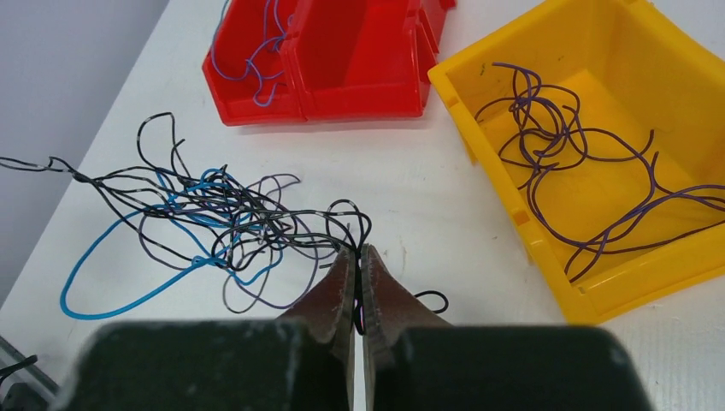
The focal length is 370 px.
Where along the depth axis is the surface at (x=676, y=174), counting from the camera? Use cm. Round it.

23 cm

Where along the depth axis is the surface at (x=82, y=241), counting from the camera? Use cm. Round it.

52 cm

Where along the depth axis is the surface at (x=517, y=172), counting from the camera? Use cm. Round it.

28 cm

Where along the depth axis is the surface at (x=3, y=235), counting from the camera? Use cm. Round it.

58 cm

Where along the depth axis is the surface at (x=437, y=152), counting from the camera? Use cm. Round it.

32 cm

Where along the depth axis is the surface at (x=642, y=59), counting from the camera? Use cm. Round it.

21 cm

